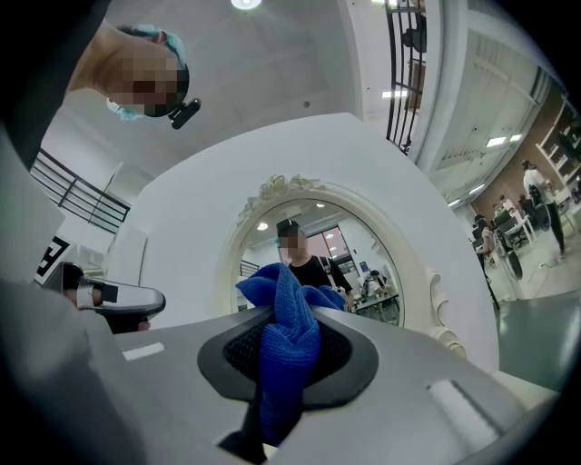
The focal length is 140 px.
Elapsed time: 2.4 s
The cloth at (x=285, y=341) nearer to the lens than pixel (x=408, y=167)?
yes

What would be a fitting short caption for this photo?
Blue cloth before an ornate mirror

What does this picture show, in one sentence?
A gripper holds a blue cloth in front of an ornate white-framed mirror in a bright indoor space with people around.

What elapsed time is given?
2.4 s

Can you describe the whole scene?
A wide-angle view shows a blue cloth held at a gripper in front of a mirror with an ornate white frame. A person wearing a head-mounted device leans in at the upper left, and a person in dark clothing is visible in the mirror. The room around them is bright, with white walls, ceiling lights, black railings and other people working in the background on the right.

